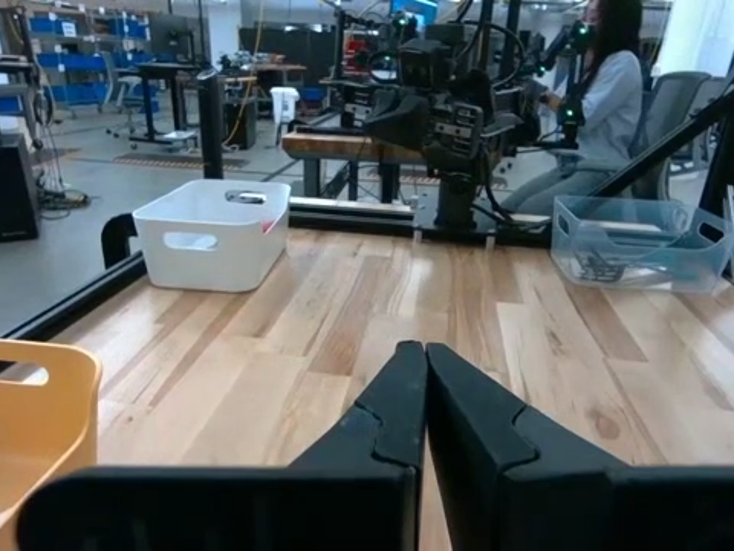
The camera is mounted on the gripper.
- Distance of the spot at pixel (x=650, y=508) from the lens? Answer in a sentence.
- The spot at pixel (x=650, y=508) sits 3cm from the camera.
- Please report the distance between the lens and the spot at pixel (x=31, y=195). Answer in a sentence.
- The spot at pixel (x=31, y=195) sits 323cm from the camera.
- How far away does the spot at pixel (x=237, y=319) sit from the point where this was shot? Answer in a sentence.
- The distance from the camera to the spot at pixel (x=237, y=319) is 49cm.
